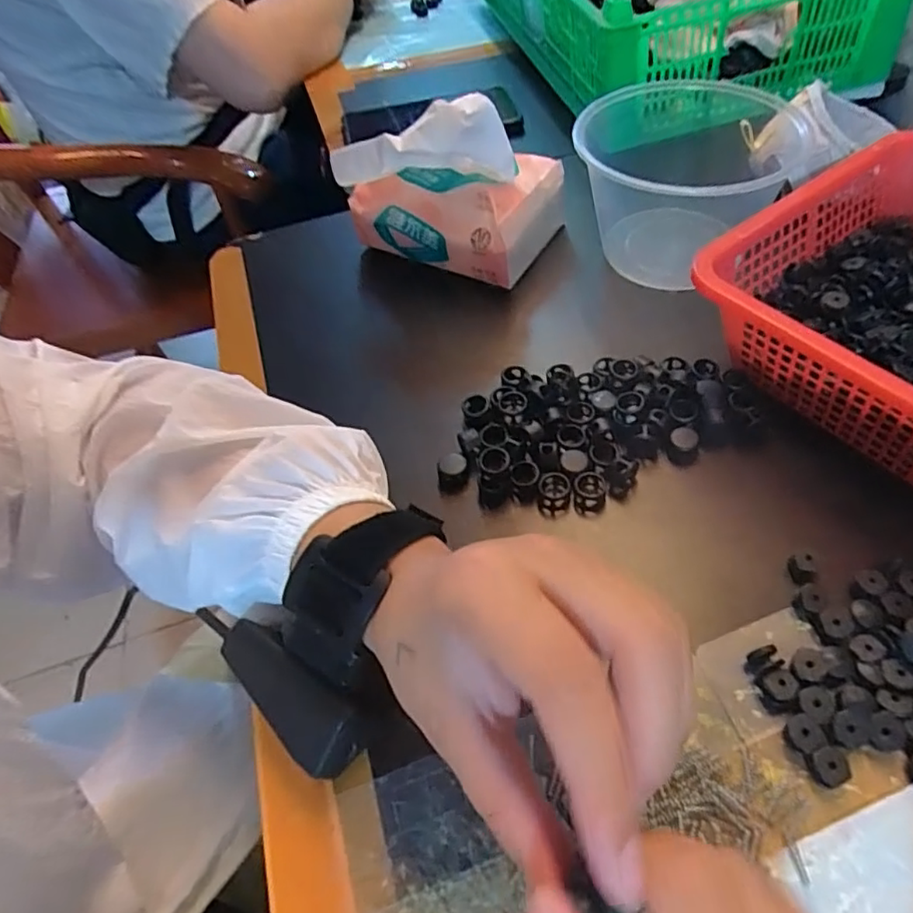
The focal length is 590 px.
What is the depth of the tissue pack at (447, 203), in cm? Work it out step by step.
Opposite edges: (334, 177), (564, 177)
Real span ≈ 16.2 cm
Span in pixels = 564 - 334 = 230 px
Depth = focal length × real span / span in pixels = 590 × 16.2 / 230 = 41.6 cm
